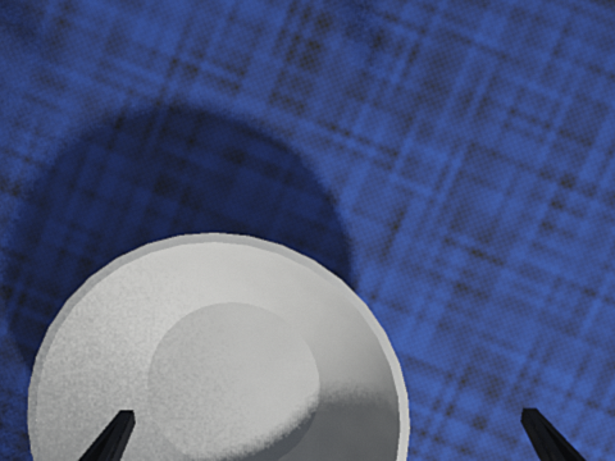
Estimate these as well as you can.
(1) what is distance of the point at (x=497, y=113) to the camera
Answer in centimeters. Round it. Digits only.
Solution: 21
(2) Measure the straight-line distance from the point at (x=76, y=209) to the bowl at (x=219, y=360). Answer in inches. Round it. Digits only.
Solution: 3
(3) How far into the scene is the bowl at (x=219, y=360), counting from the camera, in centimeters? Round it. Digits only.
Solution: 22
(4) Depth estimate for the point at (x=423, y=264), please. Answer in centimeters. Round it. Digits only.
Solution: 22
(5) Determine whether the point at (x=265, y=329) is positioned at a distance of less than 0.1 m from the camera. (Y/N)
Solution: N.
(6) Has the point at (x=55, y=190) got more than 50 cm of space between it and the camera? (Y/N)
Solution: N.
